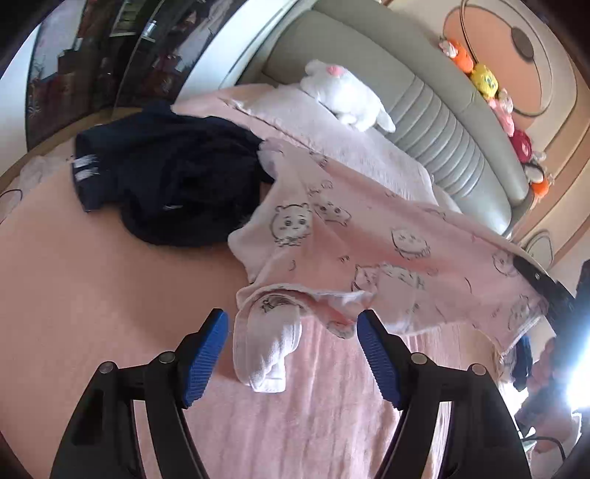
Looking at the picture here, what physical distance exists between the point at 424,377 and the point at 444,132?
1.058 m

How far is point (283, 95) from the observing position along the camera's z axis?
515 millimetres

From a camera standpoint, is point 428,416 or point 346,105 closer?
point 428,416

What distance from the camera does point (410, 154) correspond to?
81.8 centimetres

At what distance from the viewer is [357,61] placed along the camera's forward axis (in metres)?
0.636

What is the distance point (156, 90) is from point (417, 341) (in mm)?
1616

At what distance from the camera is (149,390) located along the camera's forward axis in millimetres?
50

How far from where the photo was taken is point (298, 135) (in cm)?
47.7

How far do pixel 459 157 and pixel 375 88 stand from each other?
496mm

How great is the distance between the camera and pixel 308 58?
65.8 cm

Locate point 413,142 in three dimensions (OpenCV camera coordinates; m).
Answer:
(0.504, -0.443, 0.782)

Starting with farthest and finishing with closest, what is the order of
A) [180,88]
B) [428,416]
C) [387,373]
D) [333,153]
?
1. [180,88]
2. [333,153]
3. [387,373]
4. [428,416]

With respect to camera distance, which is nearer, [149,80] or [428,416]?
[428,416]

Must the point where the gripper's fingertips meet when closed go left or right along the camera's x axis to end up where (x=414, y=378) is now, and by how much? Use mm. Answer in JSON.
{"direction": "right", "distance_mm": 41}

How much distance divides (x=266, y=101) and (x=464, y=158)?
2.954 ft

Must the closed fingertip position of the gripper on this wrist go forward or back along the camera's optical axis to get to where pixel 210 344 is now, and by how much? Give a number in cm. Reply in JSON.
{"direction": "back", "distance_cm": 4.7}

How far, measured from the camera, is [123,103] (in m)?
0.800

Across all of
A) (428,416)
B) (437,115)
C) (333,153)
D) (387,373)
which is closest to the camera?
(428,416)

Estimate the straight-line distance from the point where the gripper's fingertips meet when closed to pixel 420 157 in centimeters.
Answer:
97.2

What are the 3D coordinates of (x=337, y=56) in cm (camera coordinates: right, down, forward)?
(17.0, -74.0, 63.6)

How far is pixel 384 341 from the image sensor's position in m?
0.080

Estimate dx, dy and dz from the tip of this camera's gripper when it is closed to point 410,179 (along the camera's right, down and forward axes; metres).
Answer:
(0.367, -0.248, 0.493)

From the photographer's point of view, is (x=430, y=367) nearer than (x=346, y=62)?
Yes

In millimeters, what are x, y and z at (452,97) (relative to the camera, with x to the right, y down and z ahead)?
(703, -661, 649)

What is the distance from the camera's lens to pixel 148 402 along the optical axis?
4.6cm

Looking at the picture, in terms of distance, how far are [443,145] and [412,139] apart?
0.160m

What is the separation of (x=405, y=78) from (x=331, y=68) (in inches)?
14.61
